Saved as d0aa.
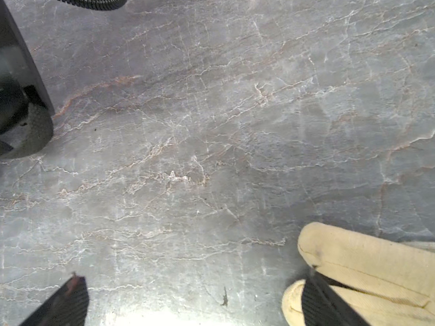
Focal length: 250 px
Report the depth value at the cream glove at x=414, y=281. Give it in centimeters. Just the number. 16.4
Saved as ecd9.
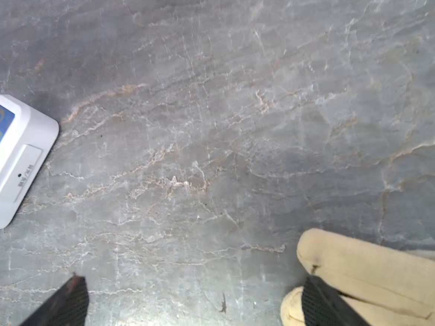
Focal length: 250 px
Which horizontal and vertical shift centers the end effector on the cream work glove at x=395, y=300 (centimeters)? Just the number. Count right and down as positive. 12.8, 6.4
